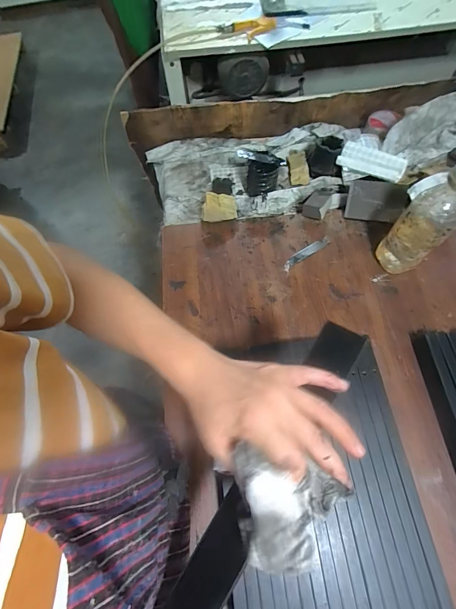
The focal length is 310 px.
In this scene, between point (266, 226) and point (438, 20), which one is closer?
point (266, 226)

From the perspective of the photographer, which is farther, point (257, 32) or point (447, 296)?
point (257, 32)

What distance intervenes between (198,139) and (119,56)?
1.899m

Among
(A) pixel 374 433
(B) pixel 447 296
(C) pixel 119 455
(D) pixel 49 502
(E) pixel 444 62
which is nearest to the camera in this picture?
(D) pixel 49 502

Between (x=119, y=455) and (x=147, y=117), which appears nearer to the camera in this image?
(x=119, y=455)

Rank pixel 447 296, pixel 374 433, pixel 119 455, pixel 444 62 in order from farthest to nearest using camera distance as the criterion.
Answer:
pixel 444 62, pixel 447 296, pixel 374 433, pixel 119 455

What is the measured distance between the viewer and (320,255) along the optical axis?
0.588 m

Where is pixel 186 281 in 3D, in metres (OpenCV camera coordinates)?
(-0.076, -0.043, 0.572)

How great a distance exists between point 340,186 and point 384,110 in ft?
0.752

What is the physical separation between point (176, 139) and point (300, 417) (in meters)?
0.685

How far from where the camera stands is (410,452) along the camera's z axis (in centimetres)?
45.1

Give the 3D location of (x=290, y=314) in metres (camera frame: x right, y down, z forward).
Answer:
(0.109, 0.017, 0.543)

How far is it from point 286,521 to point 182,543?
0.635 feet

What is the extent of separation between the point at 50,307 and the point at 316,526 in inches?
15.48

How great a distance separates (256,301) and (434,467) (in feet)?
1.170

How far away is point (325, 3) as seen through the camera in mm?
888

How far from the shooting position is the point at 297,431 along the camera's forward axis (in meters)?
0.249

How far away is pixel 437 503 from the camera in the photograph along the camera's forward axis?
0.422 meters

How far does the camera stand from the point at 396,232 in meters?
0.507

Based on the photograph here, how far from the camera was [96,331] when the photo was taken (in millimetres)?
323

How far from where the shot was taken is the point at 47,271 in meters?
0.295

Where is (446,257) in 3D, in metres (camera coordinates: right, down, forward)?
(0.406, -0.087, 0.581)

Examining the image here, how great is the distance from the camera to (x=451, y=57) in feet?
4.185
